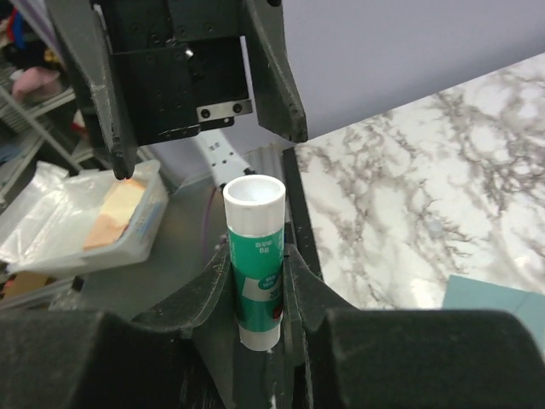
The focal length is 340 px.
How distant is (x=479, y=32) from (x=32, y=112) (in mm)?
2457

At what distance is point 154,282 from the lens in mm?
686

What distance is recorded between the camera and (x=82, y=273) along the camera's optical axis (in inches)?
30.30

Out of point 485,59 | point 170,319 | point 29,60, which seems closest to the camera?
point 170,319

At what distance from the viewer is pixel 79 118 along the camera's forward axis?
2163 mm

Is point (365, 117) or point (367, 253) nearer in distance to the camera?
point (367, 253)

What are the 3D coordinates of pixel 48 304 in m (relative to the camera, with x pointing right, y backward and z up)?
(-0.523, -0.766, -0.228)

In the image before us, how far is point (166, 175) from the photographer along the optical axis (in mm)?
859

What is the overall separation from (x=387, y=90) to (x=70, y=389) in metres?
0.854

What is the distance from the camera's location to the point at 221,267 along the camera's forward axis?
0.111m

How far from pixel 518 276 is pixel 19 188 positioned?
254.9 centimetres

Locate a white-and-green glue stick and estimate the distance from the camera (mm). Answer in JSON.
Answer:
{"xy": [254, 256], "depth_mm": 109}

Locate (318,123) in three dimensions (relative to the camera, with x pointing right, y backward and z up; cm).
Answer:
(10.8, -82.2, 20.4)

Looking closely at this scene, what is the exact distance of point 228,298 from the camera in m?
0.086

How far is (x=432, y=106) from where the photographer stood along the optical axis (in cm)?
72.9

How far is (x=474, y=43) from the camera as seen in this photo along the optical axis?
2.377 feet

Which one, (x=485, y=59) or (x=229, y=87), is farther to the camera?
(x=485, y=59)

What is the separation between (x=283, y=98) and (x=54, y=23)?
0.342 ft
